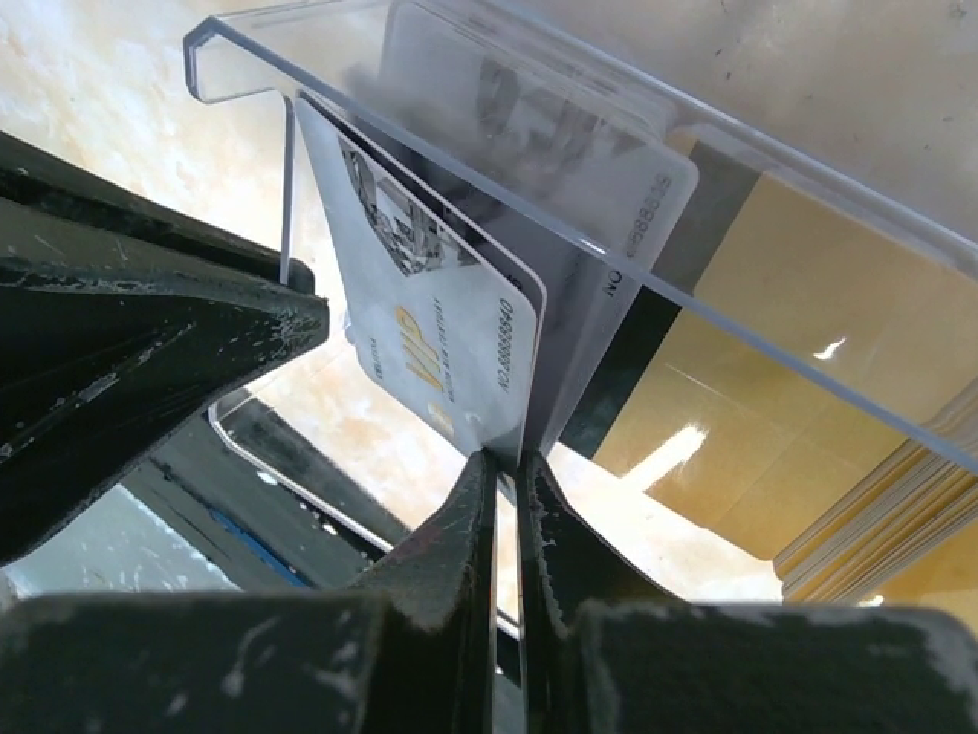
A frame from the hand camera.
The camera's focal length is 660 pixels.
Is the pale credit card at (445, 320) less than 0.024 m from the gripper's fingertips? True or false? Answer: False.
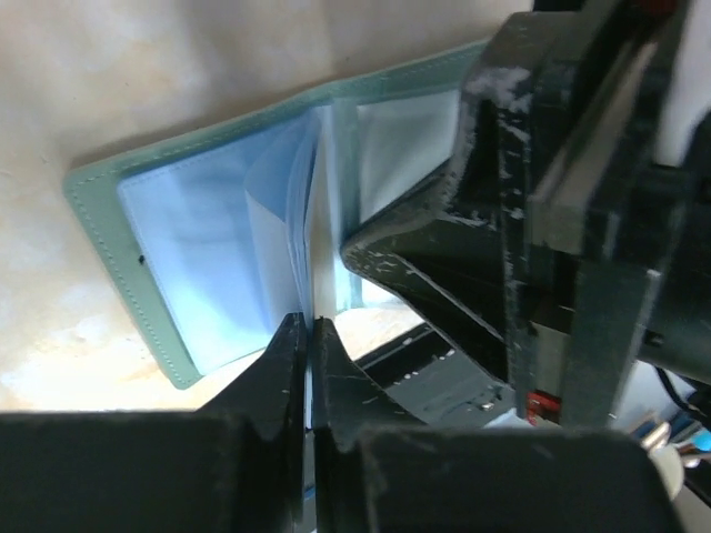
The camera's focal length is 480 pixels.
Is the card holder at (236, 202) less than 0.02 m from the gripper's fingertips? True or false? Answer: False.
